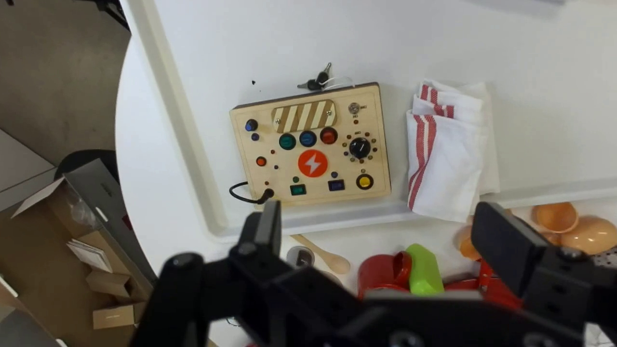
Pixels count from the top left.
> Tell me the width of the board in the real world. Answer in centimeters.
19.4 centimeters
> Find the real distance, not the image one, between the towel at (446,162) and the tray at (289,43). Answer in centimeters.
24.0 centimeters
